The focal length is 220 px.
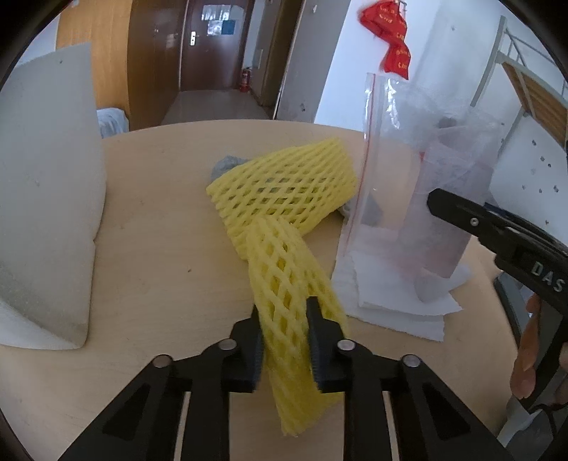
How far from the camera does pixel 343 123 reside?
1378 millimetres

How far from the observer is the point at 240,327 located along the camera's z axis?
3.56 inches

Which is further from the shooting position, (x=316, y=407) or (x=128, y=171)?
(x=128, y=171)

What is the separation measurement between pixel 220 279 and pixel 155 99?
2.204 meters

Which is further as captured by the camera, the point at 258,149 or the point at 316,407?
the point at 258,149

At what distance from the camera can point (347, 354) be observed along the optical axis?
71 millimetres

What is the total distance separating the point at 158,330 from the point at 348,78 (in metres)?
1.579

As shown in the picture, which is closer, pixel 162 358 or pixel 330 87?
pixel 162 358

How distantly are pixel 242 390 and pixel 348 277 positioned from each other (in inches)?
4.74

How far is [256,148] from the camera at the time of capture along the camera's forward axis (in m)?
0.257

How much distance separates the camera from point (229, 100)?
2.418 m

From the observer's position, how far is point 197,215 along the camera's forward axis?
0.171m

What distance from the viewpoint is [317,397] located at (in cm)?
8.4

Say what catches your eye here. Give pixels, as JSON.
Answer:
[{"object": "yellow foam net sleeve", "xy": [291, 284]}]

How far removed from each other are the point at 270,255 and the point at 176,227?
0.094 m

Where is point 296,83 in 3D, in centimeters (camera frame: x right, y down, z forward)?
(9.5, -134.7, 143.2)

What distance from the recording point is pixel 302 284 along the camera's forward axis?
0.348 ft

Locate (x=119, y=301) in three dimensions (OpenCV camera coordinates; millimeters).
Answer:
(-112, 37, 113)
